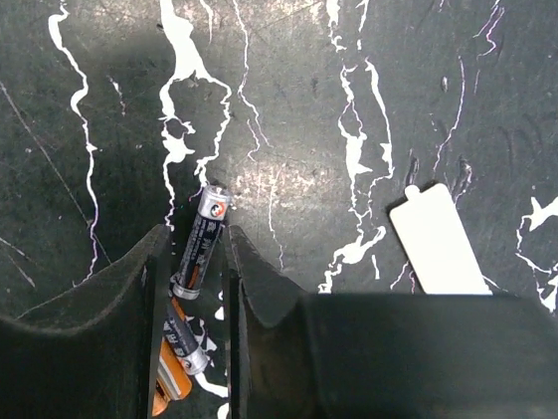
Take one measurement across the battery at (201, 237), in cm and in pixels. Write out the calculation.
Actual size ≈ 4.3 cm
Opposite edges: (182, 296), (219, 186)
Size in the image = √((219 − 182)² + (296 − 186)²) = 116 px
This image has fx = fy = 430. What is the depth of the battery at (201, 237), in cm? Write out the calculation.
Depth = focal length × actual size / size in the image = 430 × 4.3 / 116 = 15.9 cm
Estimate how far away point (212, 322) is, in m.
0.172
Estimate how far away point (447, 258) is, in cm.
17.3
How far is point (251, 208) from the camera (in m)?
0.160
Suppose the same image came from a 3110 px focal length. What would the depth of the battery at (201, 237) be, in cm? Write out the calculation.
Depth = focal length × actual size / size in the image = 3110 × 4.3 / 116 = 115.3 cm
